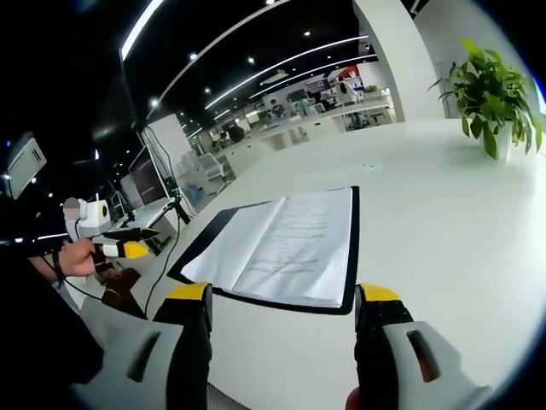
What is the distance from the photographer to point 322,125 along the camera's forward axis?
2204 mm

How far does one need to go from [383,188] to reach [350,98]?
446.3 cm

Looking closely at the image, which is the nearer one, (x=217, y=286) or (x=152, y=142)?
(x=217, y=286)

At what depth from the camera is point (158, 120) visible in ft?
11.511

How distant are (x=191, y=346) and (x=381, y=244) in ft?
0.921

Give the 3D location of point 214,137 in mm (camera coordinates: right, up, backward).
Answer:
(-1896, 2094, -4719)

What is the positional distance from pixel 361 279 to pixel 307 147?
34.43 inches

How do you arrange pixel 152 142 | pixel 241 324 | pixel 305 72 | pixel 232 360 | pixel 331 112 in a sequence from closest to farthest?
1. pixel 232 360
2. pixel 241 324
3. pixel 331 112
4. pixel 152 142
5. pixel 305 72

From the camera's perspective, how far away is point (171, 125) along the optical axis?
3.849 meters

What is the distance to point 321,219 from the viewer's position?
1.177ft

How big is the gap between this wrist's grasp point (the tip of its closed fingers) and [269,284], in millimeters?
154

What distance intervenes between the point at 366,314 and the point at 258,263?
0.278 m

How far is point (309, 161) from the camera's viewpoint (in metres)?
0.733

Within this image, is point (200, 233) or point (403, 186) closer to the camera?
point (403, 186)

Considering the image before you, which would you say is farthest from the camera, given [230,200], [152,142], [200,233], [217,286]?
[152,142]

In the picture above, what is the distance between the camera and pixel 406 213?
27.3 centimetres

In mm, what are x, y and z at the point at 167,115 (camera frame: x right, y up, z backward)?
(-3089, 2571, -3777)

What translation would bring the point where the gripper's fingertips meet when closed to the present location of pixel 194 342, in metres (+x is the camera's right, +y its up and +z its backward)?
(-0.036, 0.012, 0.078)

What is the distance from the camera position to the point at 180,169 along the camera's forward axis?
383.1 centimetres

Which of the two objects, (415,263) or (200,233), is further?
(200,233)

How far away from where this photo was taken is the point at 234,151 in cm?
285.8

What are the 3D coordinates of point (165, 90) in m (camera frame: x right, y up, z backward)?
(-2.447, 2.538, -2.635)

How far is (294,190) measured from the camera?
1.800 feet

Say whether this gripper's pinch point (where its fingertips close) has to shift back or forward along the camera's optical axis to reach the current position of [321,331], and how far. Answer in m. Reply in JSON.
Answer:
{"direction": "forward", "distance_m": 0.053}

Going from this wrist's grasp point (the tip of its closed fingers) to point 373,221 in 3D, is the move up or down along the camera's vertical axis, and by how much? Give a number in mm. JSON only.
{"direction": "up", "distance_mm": 39}

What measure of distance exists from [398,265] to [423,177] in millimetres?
268

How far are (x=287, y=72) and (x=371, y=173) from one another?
18.932ft
